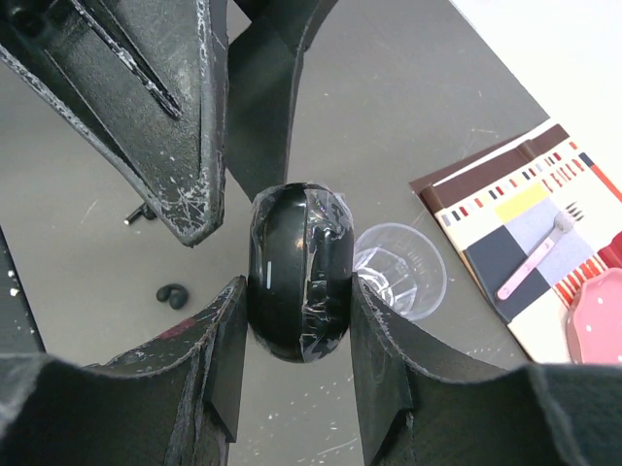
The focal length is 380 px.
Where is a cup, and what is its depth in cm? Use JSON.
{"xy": [398, 261], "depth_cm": 36.1}
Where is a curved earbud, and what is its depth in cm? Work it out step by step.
Location: (173, 293)
Opposite edges: (160, 288), (186, 301)
Size in pixels = √((186 - 160)² + (301 - 288)²) = 29 px
True size ≈ 2.6 cm
Distance from the camera = focal length × true size / size in pixels = 380 × 2.6 / 29 = 34.1 cm
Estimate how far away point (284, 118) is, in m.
0.181
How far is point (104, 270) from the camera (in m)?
0.341
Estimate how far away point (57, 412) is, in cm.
3.1
